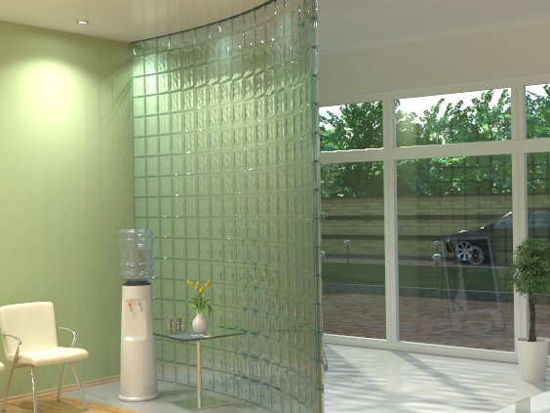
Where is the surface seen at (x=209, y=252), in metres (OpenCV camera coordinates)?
(-0.60, 0.42, 8.01)

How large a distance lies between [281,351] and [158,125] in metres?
2.79

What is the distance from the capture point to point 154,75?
860cm

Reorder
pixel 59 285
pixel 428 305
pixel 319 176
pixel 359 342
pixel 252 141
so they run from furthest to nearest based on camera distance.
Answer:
pixel 359 342, pixel 428 305, pixel 59 285, pixel 252 141, pixel 319 176

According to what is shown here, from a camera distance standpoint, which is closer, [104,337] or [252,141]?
[252,141]

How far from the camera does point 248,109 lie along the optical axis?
24.5 ft

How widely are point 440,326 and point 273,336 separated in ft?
10.1

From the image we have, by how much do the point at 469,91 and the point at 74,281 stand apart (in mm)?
4533

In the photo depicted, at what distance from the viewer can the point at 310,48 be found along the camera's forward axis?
19.9 ft

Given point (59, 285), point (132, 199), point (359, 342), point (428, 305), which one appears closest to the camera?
point (59, 285)

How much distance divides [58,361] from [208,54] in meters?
2.98

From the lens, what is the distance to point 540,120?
28.5ft

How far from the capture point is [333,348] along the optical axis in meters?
10.2

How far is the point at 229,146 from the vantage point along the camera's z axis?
7722 mm

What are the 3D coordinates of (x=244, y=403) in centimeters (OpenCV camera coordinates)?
(-26, 169, 747)

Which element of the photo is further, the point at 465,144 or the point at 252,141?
the point at 465,144

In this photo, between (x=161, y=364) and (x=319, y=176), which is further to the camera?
(x=161, y=364)

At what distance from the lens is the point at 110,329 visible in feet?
28.3

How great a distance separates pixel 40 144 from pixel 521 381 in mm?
4962

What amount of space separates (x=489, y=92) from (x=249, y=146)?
3.08 m

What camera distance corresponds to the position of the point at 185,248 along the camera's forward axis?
326 inches

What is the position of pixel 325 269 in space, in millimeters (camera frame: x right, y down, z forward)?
(621, 780, 10625)

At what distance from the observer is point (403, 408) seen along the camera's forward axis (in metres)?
7.08
